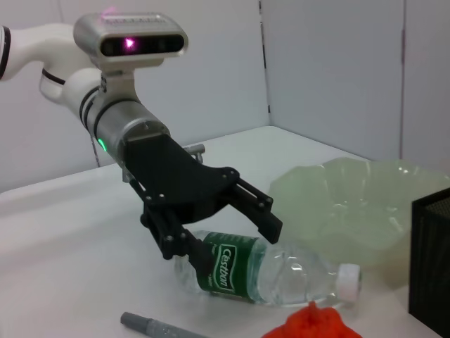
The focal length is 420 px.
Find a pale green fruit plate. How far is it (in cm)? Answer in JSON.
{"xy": [346, 207], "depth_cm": 56.8}
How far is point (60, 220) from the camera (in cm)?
65.4
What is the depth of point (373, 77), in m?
0.67
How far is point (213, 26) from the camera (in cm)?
88.4
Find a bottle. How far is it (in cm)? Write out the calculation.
Location: (282, 274)
Edges: (176, 259), (360, 284)
Apparent size = √((360 - 176)² + (284 - 259)²) = 186 px
Real size ≈ 17.7 cm
Distance = focal length · real size / apparent size = 420 · 17.7 / 186 = 40.0 cm
